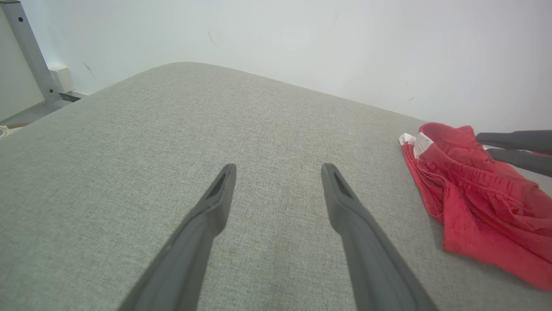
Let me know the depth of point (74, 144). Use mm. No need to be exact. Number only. 217
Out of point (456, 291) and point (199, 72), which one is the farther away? point (199, 72)
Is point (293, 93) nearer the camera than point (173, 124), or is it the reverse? point (173, 124)
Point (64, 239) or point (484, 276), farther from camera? point (484, 276)
